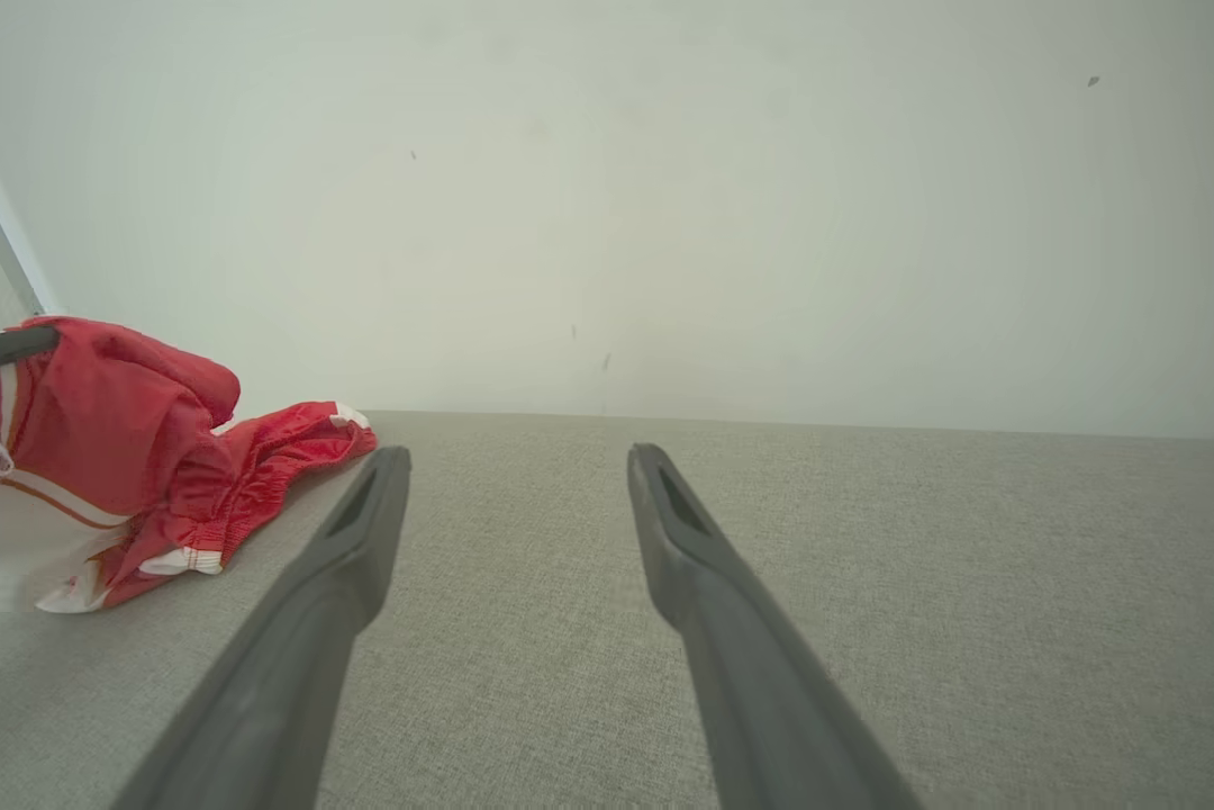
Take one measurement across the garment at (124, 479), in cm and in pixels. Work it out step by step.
Real span ≈ 14.3 cm
Opposite edges: (28, 358), (198, 572)
Apparent span = √((198 - 28)² + (572 - 358)²) = 273 px
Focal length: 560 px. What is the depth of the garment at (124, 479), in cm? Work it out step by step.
Distance = focal length · real span / apparent span = 560 · 14.3 / 273 = 29.3 cm
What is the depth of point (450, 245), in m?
0.60
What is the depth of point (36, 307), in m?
1.00
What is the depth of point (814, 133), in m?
0.42
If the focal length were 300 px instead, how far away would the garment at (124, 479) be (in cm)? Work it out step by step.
Distance = focal length · real span / apparent span = 300 · 14.3 / 273 = 15.7 cm
